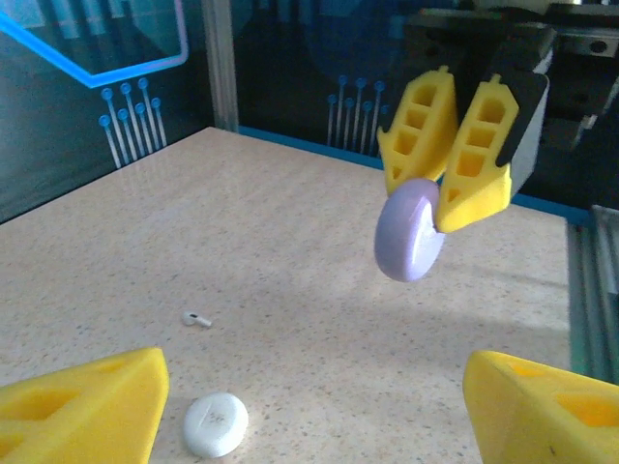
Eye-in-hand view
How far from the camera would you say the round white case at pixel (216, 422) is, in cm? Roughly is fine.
About 29 cm.
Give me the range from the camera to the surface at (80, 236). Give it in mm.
That's 504 mm.
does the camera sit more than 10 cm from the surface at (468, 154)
yes
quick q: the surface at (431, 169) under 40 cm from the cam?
yes
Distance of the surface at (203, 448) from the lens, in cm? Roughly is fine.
28 cm from the camera.
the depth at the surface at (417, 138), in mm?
175 mm or so.
